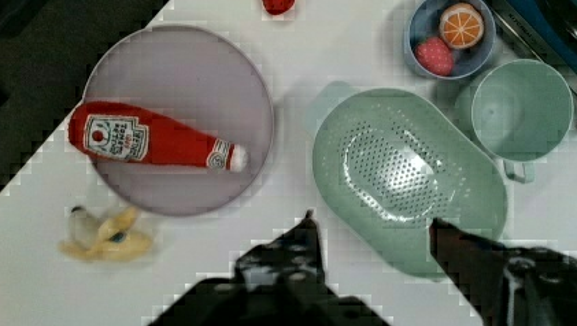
Q1. Please estimate how far the strainer located at column 409, row 178 lies from pixel column 543, row 17. (in centimetres) Format: JSON
A1. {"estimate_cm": 26.4}

